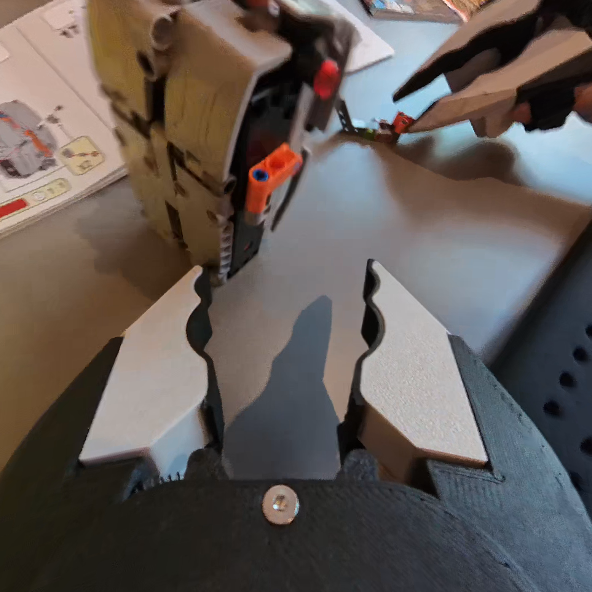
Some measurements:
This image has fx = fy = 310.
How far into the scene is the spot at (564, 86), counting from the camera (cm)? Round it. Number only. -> 19
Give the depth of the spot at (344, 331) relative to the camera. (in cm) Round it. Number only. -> 17
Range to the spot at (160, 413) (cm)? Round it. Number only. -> 7
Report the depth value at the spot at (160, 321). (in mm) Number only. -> 95
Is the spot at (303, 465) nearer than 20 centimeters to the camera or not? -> yes
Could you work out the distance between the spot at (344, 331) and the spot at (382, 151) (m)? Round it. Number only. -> 0.15
